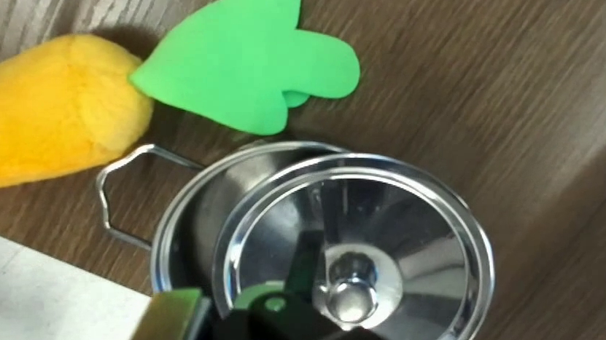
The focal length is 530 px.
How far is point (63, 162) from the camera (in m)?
0.161
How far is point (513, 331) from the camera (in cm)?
25.1
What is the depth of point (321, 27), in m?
0.186
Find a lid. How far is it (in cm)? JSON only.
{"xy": [418, 231], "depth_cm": 17.8}
